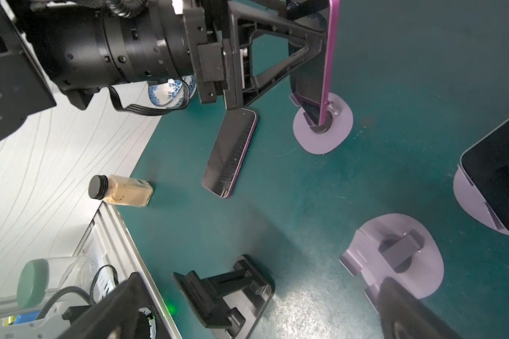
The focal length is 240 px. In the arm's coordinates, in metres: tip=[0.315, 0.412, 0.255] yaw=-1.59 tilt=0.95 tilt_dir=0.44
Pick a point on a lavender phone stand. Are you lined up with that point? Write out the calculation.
Lavender phone stand: pixel (392, 249)
Spot straight below the gripper: (354, 269)
Offset right in the picture ≈ 0.034 m
Offset up in the picture ≈ 0.017 m
Picture right, in the arm's axes = (cos(yaw), sin(yaw)) = (cos(-1.59), sin(-1.59)) = (-0.019, -1.000)
Picture up, in the arm's axes = (-sin(yaw), cos(yaw)) = (1.000, -0.019)
Move = offset right × picture right + offset up × picture up = 0.034 × (-0.019, -1.000) + 0.017 × (1.000, -0.019) = (0.016, -0.034) m
Goal = tip + move = (0.315, 0.412) + (0.016, -0.034) = (0.331, 0.378) m
Distance to move = √(0.016² + (-0.034)²) = 0.038 m
Lined up (within 0.02 m)? 0.038 ≥ 0.02, so no
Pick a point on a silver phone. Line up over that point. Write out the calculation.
Silver phone: pixel (237, 128)
Spot straight below the gripper: (354, 269)
Offset right in the picture ≈ -0.179 m
Offset up in the picture ≈ 0.206 m
Picture right, in the arm's axes = (cos(yaw), sin(yaw)) = (cos(-1.59), sin(-1.59)) = (-0.019, -1.000)
Picture up, in the arm's axes = (-sin(yaw), cos(yaw)) = (1.000, -0.019)
Move = offset right × picture right + offset up × picture up = -0.179 × (-0.019, -1.000) + 0.206 × (1.000, -0.019) = (0.209, 0.175) m
Goal = tip + move = (0.315, 0.412) + (0.209, 0.175) = (0.524, 0.587) m
Distance to move = √(0.209² + 0.175²) = 0.273 m
Lined up to begin with (within 0.02 m)? 0.273 ≥ 0.02, so no
